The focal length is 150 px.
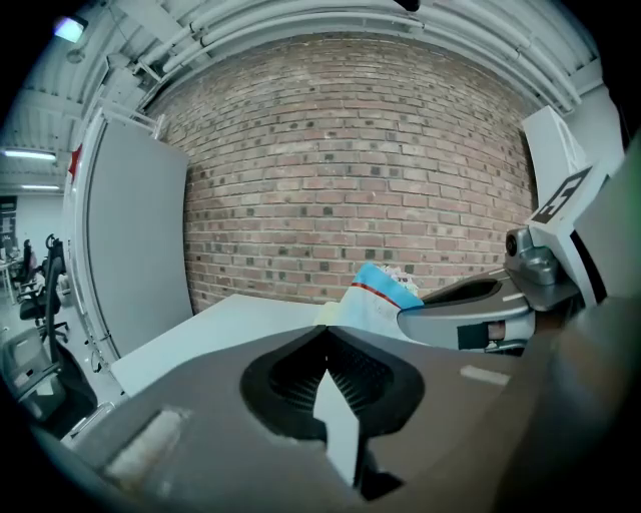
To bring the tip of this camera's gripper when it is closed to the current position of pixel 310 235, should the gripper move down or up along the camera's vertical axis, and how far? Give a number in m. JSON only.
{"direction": "up", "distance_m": 0.128}

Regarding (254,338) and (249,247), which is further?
(249,247)

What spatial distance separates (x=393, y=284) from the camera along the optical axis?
133 mm

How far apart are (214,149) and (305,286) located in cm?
86.7

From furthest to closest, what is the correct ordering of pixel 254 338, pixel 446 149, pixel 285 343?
1. pixel 446 149
2. pixel 254 338
3. pixel 285 343

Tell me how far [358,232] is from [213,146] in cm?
88.8

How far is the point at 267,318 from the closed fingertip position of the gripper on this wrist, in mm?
477

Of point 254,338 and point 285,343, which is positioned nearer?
point 285,343

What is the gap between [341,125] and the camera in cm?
53.9

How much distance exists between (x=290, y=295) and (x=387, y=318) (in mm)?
586

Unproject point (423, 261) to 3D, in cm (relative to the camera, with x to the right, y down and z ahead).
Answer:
(42.9, 3.0, 57.8)

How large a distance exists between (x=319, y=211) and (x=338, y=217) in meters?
0.077

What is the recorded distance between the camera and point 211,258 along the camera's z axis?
693 mm

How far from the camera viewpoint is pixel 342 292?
63.5cm

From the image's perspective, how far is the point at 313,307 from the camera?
2.005 feet

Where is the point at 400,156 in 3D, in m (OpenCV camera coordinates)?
(0.325, -0.410, 0.531)

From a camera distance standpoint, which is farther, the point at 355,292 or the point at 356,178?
the point at 356,178

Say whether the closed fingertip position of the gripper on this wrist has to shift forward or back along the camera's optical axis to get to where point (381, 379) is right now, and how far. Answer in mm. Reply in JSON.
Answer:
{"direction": "back", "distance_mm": 59}

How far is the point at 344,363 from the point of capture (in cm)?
7.8

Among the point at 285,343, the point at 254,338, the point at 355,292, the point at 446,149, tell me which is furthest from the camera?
the point at 446,149

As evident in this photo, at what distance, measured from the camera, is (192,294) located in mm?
747

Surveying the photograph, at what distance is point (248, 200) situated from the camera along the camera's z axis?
62.9 cm

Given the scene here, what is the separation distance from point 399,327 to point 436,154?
77.1 cm

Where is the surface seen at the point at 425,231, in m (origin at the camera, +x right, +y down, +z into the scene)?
(0.430, -0.093, 0.562)

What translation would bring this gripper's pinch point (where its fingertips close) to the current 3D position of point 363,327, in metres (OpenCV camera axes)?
(0.030, 0.015, 0.021)

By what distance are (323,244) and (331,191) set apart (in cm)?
22.0

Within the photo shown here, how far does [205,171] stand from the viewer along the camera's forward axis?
63.5 cm
